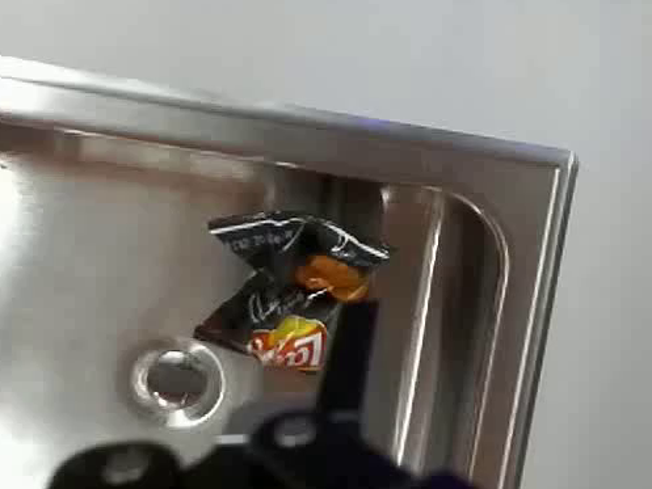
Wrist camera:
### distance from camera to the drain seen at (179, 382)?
70.1 centimetres or so.

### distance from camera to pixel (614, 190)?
56.1 centimetres or so.

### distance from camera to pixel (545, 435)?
59.6 centimetres or so.

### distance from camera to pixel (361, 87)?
56.1 centimetres or so.

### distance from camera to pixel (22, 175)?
68.3 centimetres or so.

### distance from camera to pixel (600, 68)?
55.0 centimetres or so.

